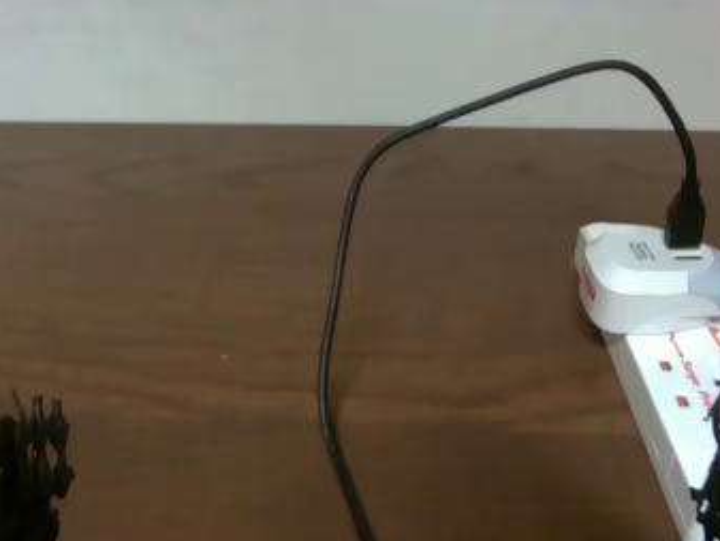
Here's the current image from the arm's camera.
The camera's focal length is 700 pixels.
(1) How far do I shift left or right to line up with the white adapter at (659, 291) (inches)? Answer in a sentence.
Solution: To line the gripper up with the white adapter at (659, 291), it needs to move 5.4 inches to the right.
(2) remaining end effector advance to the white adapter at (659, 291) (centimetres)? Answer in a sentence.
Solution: In the pointing direction, the distance still to close between the jaws and the white adapter at (659, 291) is 21.1 centimetres.
